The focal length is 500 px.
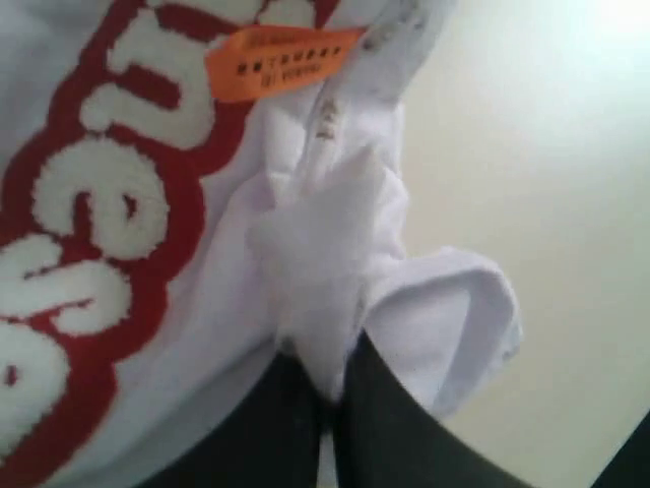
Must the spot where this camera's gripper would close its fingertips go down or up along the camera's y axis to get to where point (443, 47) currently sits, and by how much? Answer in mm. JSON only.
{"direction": "up", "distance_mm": 115}

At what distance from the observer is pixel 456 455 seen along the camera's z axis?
6.5cm

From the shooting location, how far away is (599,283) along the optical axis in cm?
24.8

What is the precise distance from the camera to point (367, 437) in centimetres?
7.0

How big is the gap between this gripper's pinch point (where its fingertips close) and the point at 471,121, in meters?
0.16

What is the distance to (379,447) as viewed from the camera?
0.07 metres

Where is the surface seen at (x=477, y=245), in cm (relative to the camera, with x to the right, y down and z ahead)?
(7.1, 1.1, 23.1)

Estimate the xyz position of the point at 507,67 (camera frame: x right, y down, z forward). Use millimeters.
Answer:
(92, -77, 251)

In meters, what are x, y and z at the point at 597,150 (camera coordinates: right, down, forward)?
(0.141, -0.036, 0.259)

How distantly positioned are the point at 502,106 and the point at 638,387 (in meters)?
0.15

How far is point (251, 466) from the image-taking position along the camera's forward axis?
0.204 feet

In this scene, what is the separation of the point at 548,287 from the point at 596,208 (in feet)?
0.17

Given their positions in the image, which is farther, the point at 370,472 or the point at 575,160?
the point at 575,160

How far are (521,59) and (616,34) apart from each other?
2.65 inches

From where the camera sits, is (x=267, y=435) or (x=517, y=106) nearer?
(x=267, y=435)

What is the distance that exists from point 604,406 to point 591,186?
10.6cm

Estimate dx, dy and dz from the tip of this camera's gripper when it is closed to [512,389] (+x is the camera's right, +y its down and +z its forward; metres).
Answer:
(0.082, 0.043, 0.104)

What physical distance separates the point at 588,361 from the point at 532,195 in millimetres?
82

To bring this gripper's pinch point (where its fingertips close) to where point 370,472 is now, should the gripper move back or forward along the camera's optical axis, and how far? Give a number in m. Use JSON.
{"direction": "back", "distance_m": 0.059}

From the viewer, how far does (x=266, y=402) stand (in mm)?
80

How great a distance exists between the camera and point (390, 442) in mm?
68

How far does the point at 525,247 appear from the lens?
23.9 centimetres

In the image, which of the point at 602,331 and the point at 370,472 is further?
the point at 602,331

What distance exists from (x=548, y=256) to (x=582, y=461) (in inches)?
3.64

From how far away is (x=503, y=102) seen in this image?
247 millimetres
